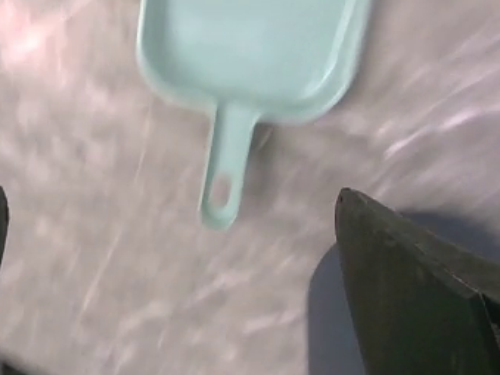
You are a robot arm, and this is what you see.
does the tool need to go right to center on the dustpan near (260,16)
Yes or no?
yes

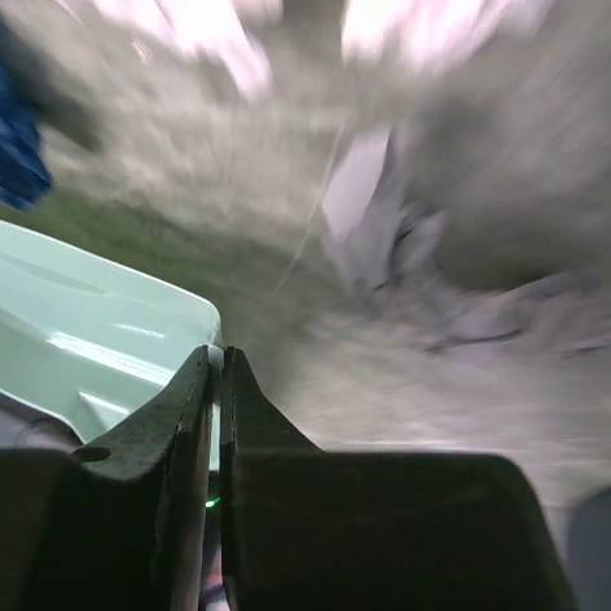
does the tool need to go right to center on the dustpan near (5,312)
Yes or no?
no

